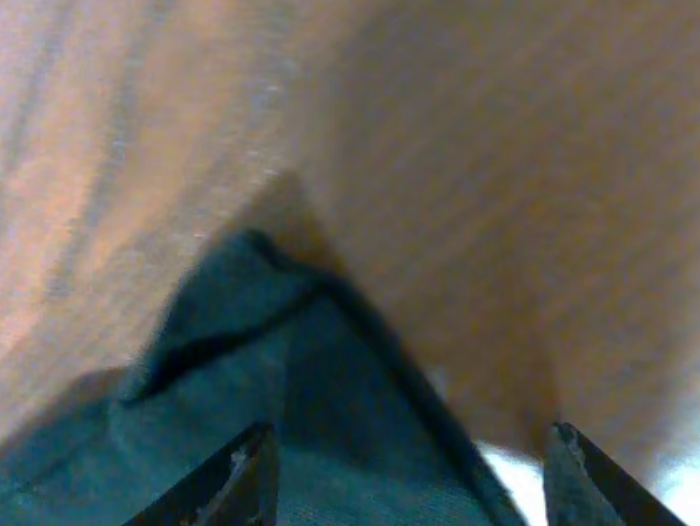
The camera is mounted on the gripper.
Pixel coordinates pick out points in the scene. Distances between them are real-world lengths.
What is the Euclidean distance between point (120, 202) and point (55, 44)?
Answer:
1.4in
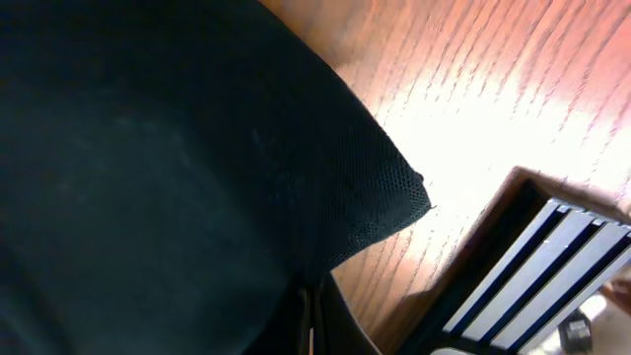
What is the Euclidean distance between point (598, 59) and point (243, 255)?
Answer:
7.9in
